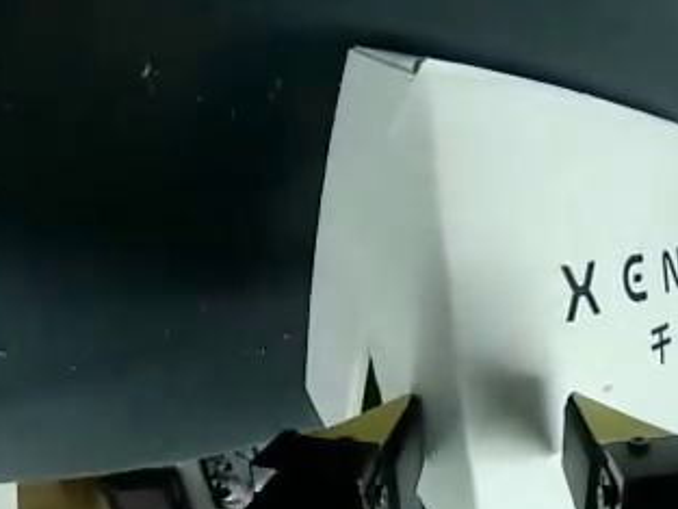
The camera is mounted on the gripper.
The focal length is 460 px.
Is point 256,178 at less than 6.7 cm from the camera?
No

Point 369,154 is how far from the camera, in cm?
Approx. 11.9 cm

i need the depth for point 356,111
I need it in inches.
Approx. 4.9 in

